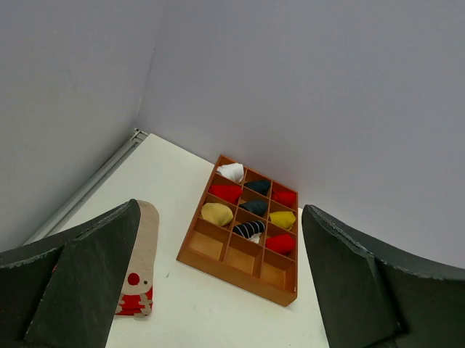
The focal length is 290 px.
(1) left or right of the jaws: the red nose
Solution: left
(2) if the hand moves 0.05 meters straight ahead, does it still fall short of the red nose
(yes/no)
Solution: Yes.
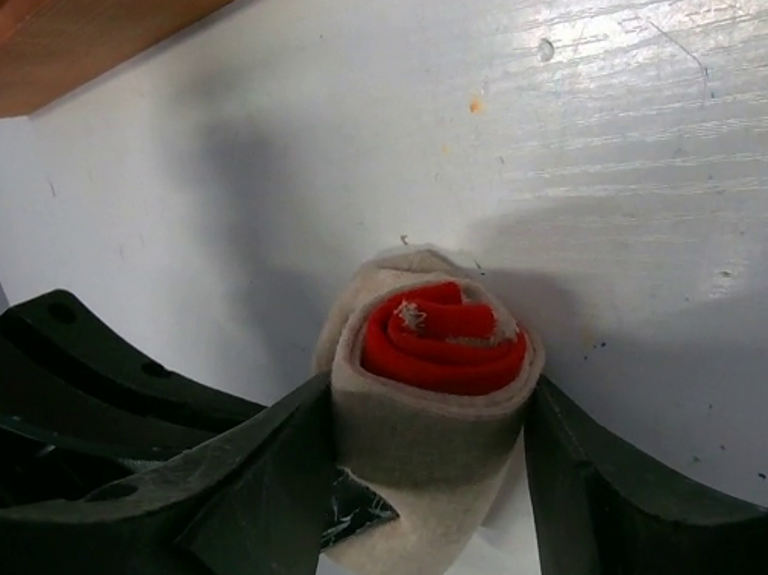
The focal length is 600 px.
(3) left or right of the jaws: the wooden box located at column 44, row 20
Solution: left
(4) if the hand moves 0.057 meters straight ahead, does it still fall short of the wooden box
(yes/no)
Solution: Yes.
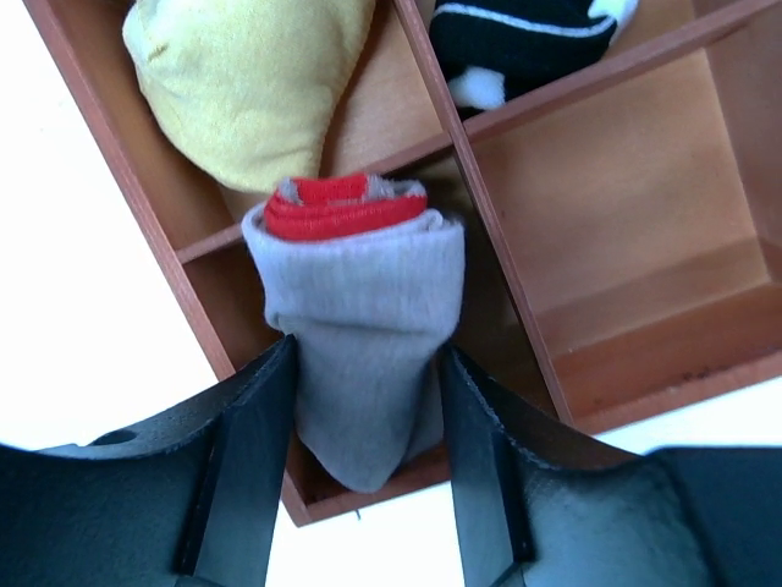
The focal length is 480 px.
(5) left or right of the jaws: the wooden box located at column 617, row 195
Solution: right
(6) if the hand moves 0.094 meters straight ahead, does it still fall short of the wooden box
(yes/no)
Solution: No.
